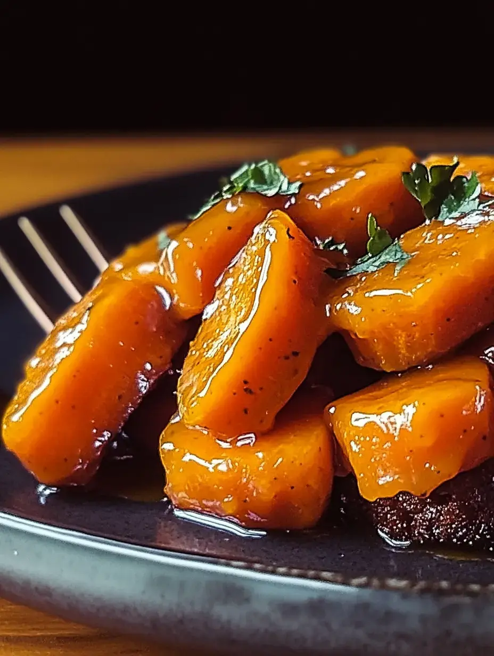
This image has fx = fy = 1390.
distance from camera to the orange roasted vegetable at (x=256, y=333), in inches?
9.2 in
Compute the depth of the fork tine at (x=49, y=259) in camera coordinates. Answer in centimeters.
35.0 cm
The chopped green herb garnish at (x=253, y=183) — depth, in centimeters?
25.9 cm
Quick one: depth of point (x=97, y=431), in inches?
9.9 in
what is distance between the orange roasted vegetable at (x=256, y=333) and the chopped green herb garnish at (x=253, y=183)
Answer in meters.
0.038 m
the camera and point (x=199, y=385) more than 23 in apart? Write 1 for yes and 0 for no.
0
